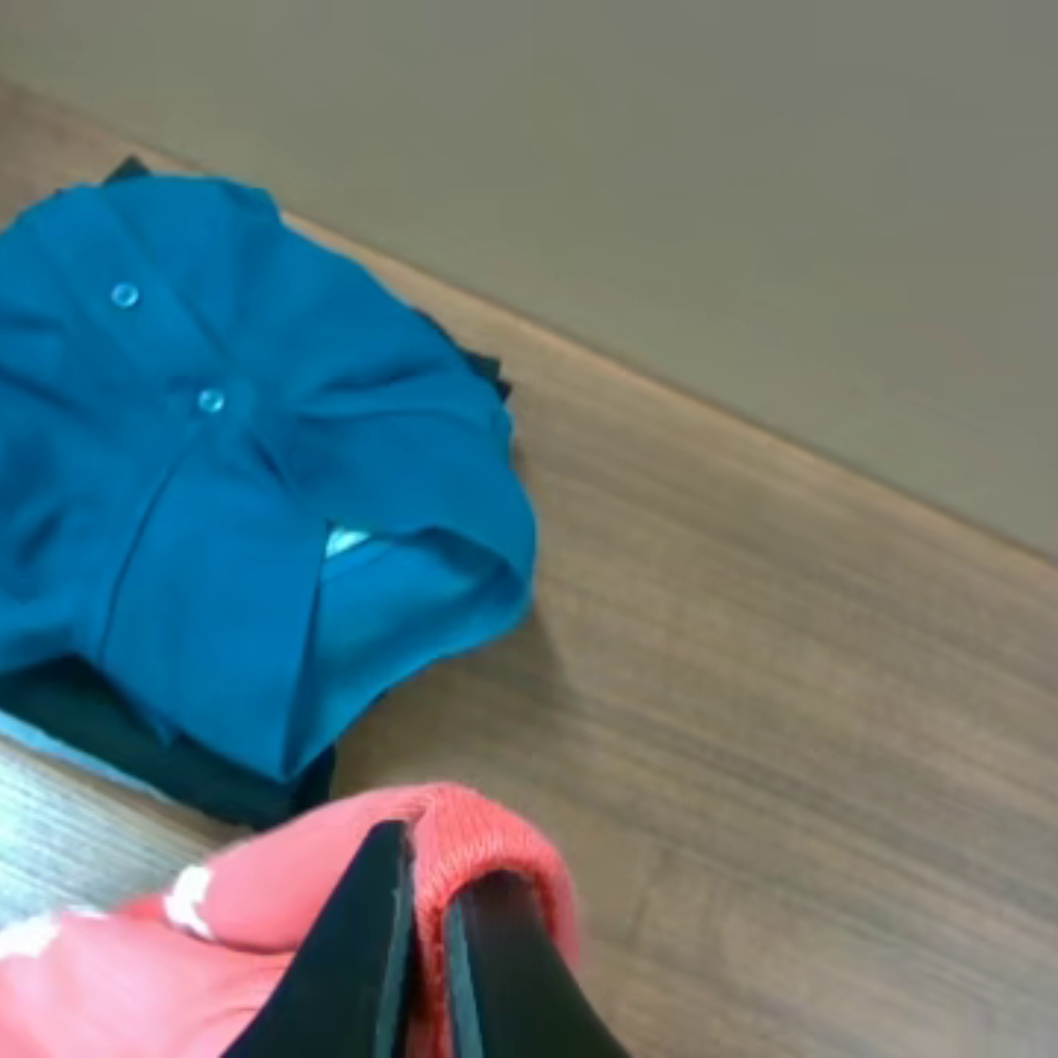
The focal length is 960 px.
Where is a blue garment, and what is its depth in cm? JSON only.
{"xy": [160, 395], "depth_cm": 39.9}
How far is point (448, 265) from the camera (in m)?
0.605
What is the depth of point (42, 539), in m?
0.355
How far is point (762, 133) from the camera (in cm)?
46.1
